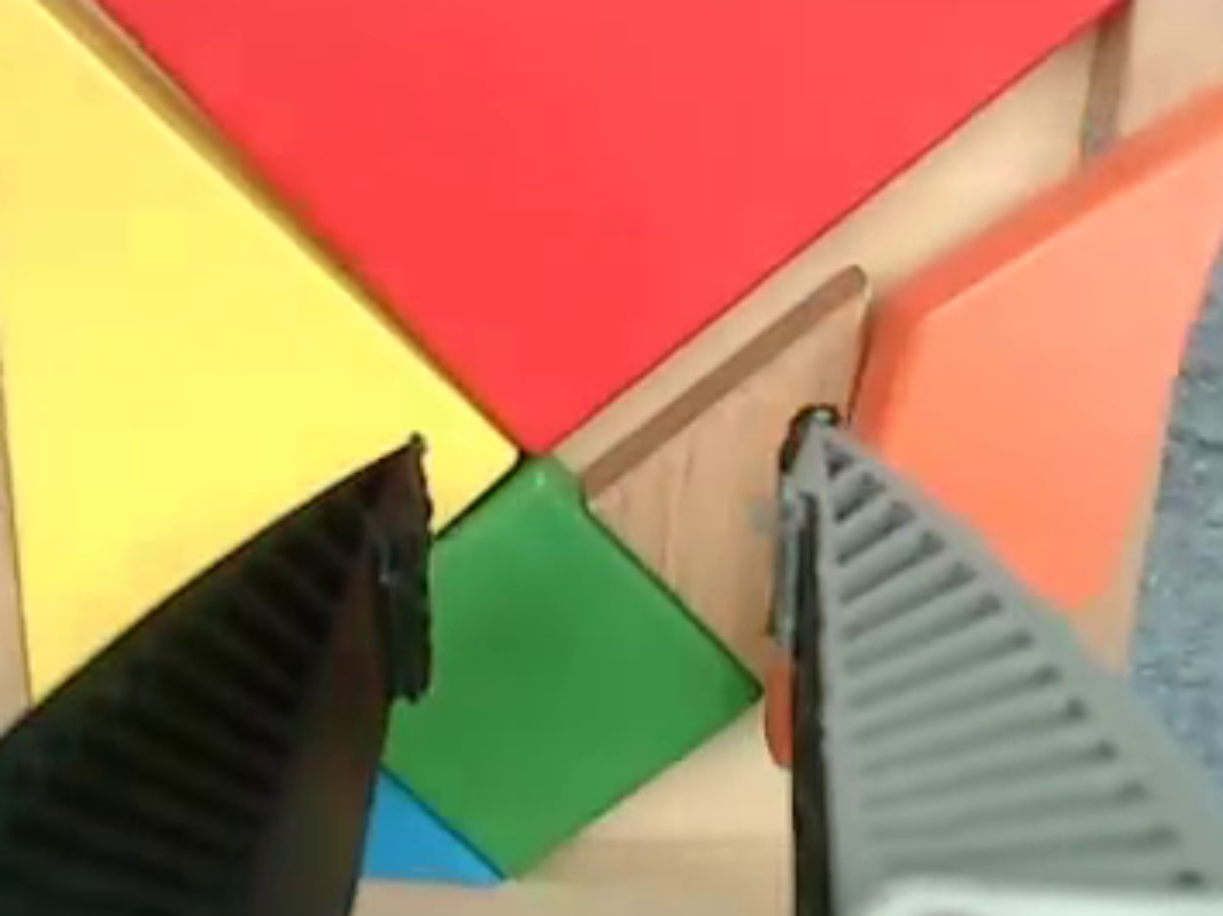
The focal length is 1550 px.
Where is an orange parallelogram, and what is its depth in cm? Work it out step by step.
Location: (1052, 352)
Endpoints: (911, 278), (1183, 357)
Apparent size = sqrt((1183 - 911)**2 + (357 - 278)**2) = 283 px
Real size ~ 2.6 cm
Depth = focal length * real size / apparent size = 1550 * 2.6 / 283 = 14.2 cm
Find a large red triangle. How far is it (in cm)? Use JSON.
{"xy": [552, 129], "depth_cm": 13.8}
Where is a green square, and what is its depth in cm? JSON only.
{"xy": [573, 680], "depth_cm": 15.6}
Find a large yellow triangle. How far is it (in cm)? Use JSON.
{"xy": [160, 332], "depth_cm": 14.3}
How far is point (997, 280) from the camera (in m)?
0.14
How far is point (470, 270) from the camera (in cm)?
14.2
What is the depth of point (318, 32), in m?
0.14
